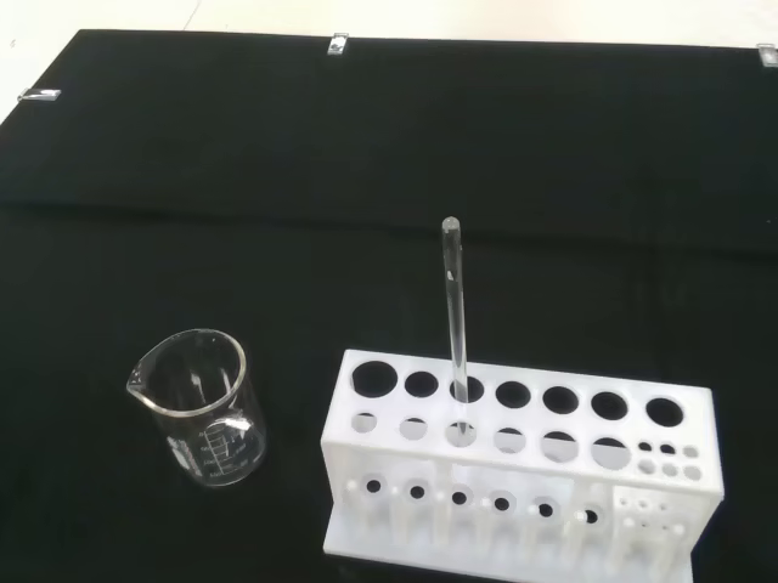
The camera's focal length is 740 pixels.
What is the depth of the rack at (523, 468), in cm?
41.7
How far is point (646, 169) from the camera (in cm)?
72.9
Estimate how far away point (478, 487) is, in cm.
49.9
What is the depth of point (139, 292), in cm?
65.2
